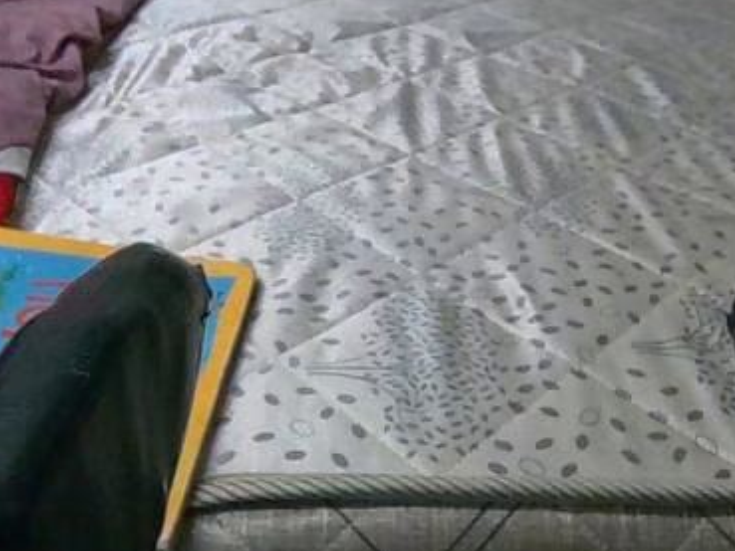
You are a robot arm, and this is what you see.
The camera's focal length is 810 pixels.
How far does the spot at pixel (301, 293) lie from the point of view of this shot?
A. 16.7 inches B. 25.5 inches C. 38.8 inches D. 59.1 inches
A.
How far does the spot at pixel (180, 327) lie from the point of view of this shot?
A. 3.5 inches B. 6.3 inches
A.
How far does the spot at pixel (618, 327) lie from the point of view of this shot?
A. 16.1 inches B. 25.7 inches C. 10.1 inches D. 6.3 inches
A.
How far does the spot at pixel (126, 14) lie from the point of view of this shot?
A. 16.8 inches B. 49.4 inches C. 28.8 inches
C.
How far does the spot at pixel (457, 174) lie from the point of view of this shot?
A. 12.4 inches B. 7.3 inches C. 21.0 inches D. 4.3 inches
C.
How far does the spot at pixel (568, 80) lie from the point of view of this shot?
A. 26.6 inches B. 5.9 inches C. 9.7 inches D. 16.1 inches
A.
